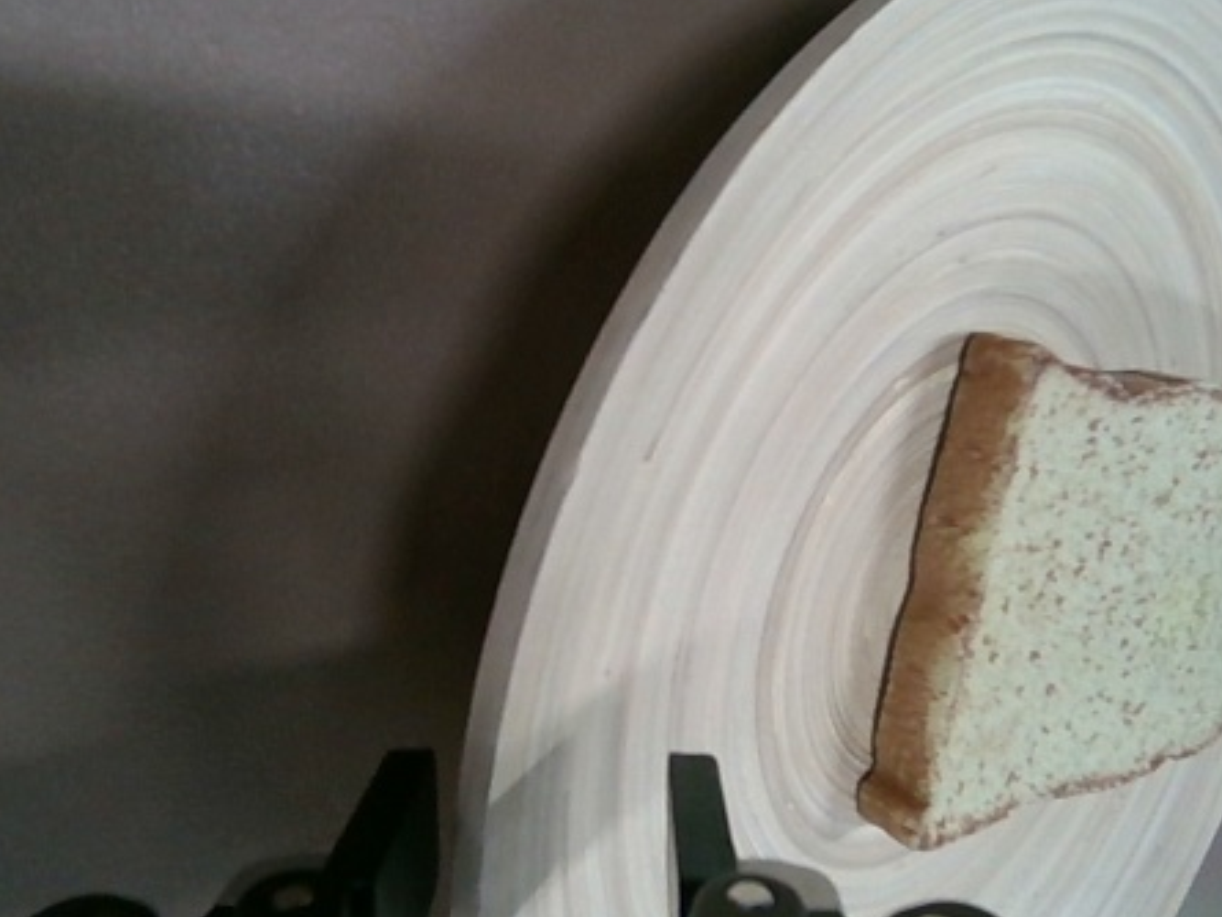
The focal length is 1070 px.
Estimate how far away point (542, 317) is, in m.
0.181
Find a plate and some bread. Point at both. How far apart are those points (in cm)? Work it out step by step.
Plate: at (1061, 138), depth ≈ 22.0 cm
Bread: at (1116, 520), depth ≈ 25.9 cm
Gap in the image plane ≈ 8.7 cm
Depth gap = 25.9 - 22.0 = 3.9 cm
Distance = sqrt(gap in the image plane^2 + depth gap^2) = sqrt(8.7^2 + 3.9^2) = 9.5 cm
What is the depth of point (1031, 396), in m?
0.225
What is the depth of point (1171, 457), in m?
0.264
